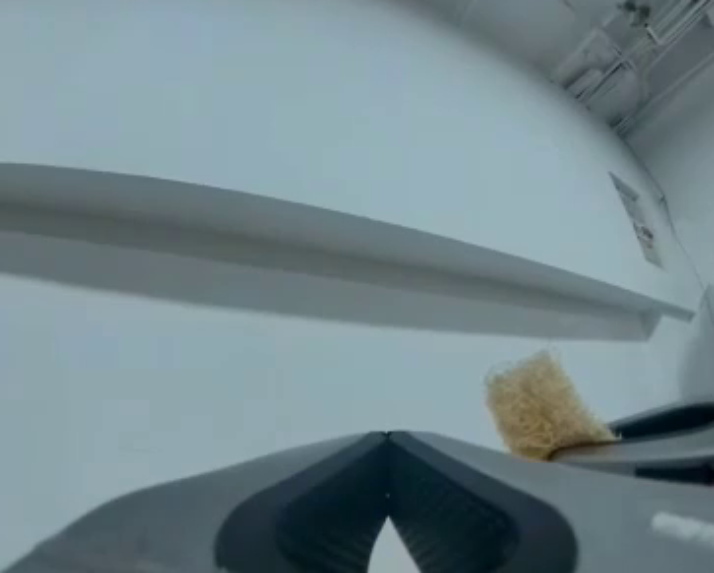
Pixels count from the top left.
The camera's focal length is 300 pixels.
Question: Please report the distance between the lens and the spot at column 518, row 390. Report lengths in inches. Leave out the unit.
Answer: 5.5

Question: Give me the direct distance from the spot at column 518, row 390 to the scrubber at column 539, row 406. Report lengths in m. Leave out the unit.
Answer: 0.014

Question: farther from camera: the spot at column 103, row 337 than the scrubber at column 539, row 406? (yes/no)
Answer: Yes

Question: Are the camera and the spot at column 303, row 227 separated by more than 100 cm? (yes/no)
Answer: No

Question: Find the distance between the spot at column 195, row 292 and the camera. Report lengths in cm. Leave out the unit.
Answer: 49.4

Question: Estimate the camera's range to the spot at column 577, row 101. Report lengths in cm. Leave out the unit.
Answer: 126.8

